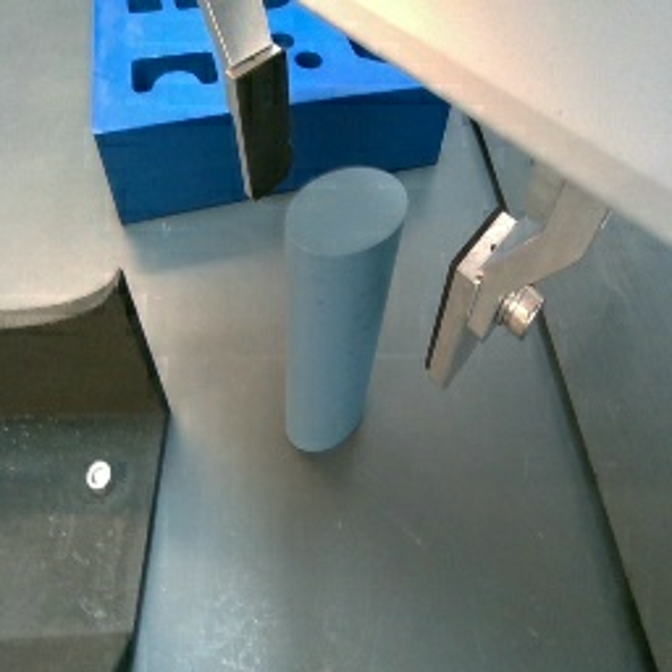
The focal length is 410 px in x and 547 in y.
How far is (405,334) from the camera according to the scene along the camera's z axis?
234 mm

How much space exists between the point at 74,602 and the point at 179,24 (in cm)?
26.8

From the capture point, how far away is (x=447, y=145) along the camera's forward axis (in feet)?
1.06

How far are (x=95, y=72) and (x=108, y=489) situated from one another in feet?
0.62

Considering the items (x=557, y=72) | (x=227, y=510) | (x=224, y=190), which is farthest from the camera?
(x=224, y=190)

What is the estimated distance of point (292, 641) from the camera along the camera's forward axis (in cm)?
16.1

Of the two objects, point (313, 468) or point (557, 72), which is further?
point (313, 468)

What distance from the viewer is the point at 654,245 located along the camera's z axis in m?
0.21

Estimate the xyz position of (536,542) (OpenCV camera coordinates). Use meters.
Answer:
(0.095, 0.071, 0.186)

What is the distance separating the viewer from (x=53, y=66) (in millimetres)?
334

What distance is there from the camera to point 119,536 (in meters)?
0.17

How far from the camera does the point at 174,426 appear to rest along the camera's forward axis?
0.651 feet

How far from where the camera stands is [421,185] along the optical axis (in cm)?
29.7

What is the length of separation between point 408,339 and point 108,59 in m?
0.23

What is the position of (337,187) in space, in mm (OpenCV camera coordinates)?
(3, -36, 133)

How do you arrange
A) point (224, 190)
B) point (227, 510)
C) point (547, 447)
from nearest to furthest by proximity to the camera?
point (227, 510), point (547, 447), point (224, 190)

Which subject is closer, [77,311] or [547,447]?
[77,311]

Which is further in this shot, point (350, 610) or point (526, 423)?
point (526, 423)

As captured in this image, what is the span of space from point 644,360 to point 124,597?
0.24m

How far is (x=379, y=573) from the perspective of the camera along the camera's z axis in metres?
0.17

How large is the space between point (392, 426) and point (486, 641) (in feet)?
0.26

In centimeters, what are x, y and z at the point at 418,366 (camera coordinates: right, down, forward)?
(5.0, 1.2, 22.5)

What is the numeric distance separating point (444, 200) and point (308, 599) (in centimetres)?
21.8
